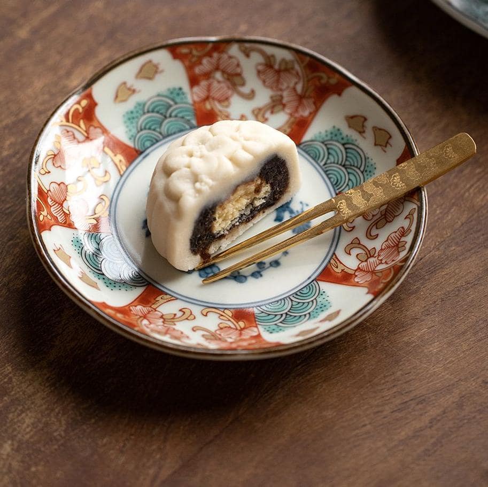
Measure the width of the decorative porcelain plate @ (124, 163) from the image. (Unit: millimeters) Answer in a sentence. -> The estimated width of the decorative porcelain plate @ (124, 163) is 146mm.
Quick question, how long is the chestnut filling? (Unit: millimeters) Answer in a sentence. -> A ruler laid along the chestnut filling would read about 46mm.
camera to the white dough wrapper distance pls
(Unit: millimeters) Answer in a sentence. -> From the lens, the white dough wrapper is about 333mm away.
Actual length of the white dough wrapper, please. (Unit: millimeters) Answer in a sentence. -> Lengthwise, the white dough wrapper comes in at around 60mm.
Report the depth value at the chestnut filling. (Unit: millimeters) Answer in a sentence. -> The camera is separated from the chestnut filling by 347mm.
